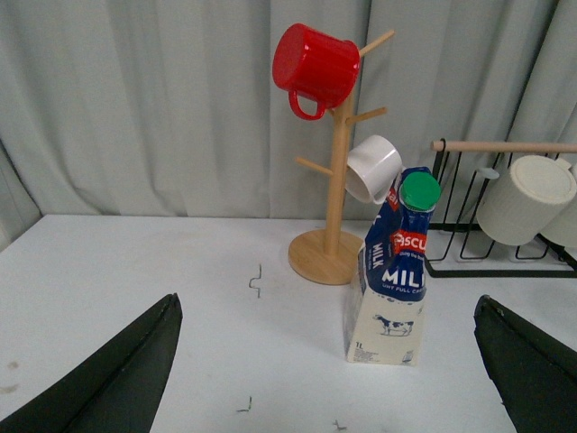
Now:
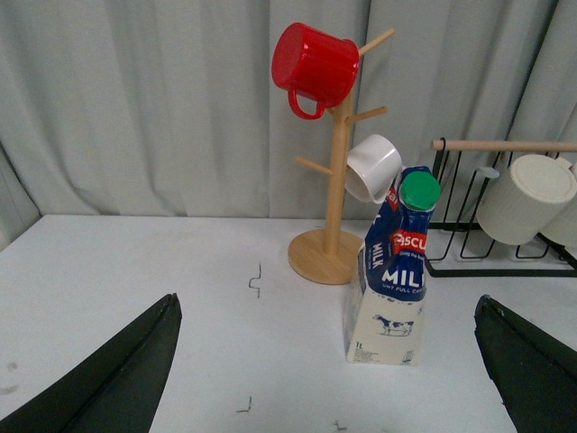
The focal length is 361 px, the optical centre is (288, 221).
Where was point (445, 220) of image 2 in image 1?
[445, 221]
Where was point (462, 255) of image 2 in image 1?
[462, 256]
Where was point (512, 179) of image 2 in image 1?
[512, 180]
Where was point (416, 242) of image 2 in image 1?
[416, 242]
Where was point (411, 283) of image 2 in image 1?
[411, 283]
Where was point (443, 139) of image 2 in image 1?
[443, 140]
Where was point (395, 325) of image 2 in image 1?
[395, 325]
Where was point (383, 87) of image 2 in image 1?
[383, 87]
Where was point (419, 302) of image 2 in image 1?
[419, 302]
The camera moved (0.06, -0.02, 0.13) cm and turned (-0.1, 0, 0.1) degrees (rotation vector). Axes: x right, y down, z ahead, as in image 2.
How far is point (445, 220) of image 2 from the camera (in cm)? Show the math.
Match in image 1: (445, 221)
Lens distortion: small
Corrected for the turn = (445, 221) rotated by (0.1, 0, -0.1) degrees = (445, 220)
Parallax in x = 445 - 445 = 0 px, too small to triangulate
Estimated depth ≈ 61.4 cm
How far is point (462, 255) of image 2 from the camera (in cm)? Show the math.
Match in image 1: (462, 256)
Lens distortion: small
Corrected for the turn = (462, 256) rotated by (0.1, 0, -0.1) degrees = (462, 255)
Parallax in x = 462 - 462 = 0 px, too small to triangulate
Estimated depth ≈ 55.1 cm
